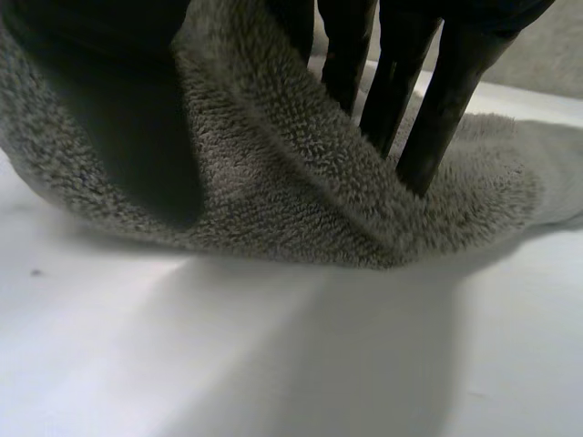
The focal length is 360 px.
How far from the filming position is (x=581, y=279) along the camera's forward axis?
5.75 inches

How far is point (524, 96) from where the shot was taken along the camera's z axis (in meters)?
0.53

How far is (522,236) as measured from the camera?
0.519 ft

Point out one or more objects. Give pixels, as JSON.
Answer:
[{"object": "towel", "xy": [301, 182]}]

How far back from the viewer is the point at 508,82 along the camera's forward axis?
57.9 centimetres

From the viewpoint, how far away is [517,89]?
565 millimetres

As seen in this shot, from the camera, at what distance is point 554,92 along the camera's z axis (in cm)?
54.8

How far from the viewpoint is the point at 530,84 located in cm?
56.2

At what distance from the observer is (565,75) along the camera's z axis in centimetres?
53.3
